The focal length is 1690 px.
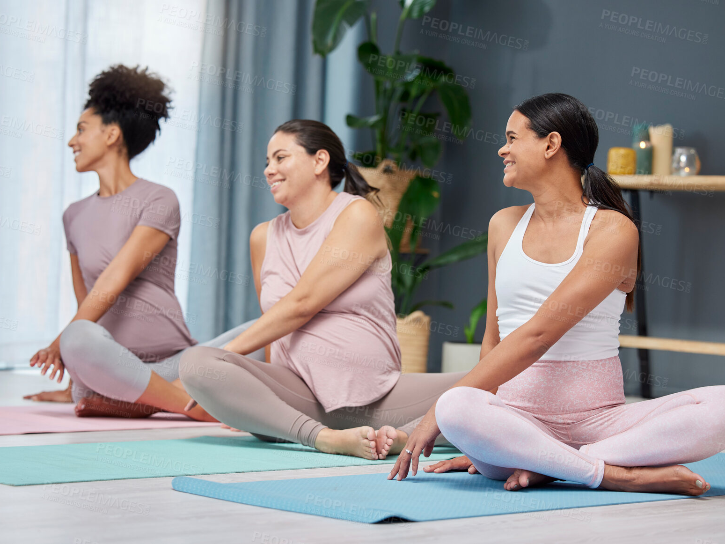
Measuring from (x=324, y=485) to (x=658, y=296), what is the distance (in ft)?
14.5

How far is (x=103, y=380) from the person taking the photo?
4.26 m

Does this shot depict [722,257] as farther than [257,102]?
No

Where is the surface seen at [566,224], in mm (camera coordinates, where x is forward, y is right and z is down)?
(2914, 352, -83)

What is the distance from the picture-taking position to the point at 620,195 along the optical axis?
9.72 feet

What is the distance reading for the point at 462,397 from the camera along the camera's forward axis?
2.51 metres

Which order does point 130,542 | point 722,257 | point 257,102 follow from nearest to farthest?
point 130,542 < point 722,257 < point 257,102

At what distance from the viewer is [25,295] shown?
6853mm

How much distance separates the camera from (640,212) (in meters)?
6.92

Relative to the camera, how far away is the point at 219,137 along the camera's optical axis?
7.63m

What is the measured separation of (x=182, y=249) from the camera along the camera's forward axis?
24.9ft

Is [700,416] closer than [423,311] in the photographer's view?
Yes

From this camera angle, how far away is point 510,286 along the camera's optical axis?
9.59ft

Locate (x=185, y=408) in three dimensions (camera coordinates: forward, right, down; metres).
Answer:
(3.83, -0.40, 0.31)

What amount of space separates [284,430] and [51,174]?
12.3 ft

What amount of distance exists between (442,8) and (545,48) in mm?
941

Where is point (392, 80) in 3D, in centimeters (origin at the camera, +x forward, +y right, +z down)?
(758, 13, -86)

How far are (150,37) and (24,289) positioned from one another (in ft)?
4.28

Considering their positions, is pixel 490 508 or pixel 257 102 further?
pixel 257 102

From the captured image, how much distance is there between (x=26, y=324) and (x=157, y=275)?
217 centimetres

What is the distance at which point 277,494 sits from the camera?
2421 mm

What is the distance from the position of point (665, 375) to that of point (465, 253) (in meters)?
0.99

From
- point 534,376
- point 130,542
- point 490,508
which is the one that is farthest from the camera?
point 534,376
